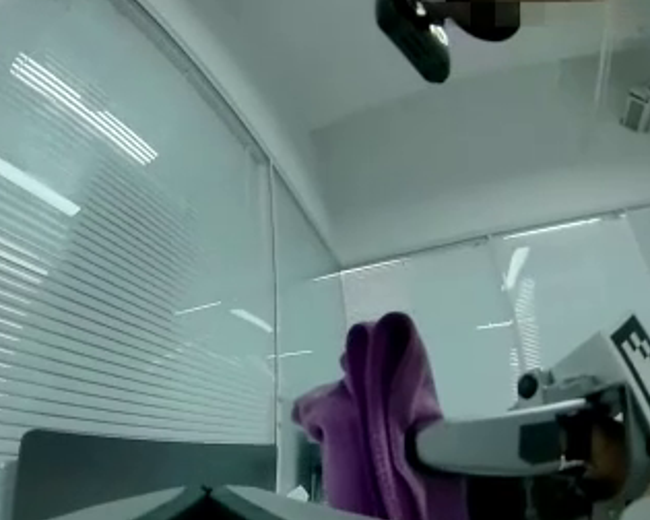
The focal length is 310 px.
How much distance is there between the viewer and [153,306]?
62.6cm

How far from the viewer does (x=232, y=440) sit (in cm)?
74.5

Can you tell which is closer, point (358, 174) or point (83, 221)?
point (83, 221)

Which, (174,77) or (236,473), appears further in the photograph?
(174,77)

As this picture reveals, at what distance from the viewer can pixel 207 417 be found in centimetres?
67.9

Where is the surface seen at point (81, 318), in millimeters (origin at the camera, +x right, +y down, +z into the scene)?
(-426, 88, 433)

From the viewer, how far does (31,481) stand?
8.18 inches

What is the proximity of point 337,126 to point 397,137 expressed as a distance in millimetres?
584

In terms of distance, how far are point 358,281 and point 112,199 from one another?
2.05 meters

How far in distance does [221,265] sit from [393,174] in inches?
81.30

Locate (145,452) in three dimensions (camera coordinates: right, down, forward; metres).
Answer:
(-0.294, 0.332, 0.405)

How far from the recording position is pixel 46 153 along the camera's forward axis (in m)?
0.45

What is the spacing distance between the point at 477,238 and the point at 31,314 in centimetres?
255.5

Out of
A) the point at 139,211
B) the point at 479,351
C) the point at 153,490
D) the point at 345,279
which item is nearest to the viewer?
the point at 153,490

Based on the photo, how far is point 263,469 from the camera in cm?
75.9

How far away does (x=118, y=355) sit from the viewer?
48.7 centimetres

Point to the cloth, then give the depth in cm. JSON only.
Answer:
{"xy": [378, 424], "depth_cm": 13.7}

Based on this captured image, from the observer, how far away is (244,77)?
1.71 metres
